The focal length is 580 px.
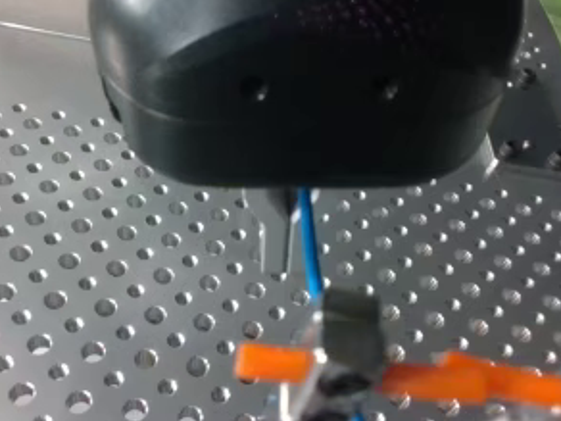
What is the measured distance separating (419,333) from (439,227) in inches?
2.58

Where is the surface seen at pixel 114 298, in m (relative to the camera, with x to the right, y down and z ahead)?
(-0.068, 0.036, 0.234)

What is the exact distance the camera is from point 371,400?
228 millimetres

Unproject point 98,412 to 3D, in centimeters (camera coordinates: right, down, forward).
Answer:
(-6.4, 7.2, 20.2)

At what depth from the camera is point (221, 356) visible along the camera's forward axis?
0.227 metres

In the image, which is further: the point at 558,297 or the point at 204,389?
the point at 558,297

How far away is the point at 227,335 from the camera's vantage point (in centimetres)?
23.3

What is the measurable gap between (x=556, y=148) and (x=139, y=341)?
27.0cm

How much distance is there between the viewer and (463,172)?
0.333m

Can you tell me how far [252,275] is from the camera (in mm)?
255

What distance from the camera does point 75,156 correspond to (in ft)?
0.922

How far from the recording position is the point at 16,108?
298 millimetres

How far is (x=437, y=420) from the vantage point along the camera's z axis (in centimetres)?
22.9

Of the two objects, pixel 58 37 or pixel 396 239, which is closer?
pixel 396 239

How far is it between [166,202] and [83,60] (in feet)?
0.383

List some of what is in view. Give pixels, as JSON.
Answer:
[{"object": "orange-tabbed fork clip", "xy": [348, 339]}, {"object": "blue cable", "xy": [310, 250]}]

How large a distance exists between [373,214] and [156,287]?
0.117m

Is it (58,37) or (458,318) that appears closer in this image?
(458,318)
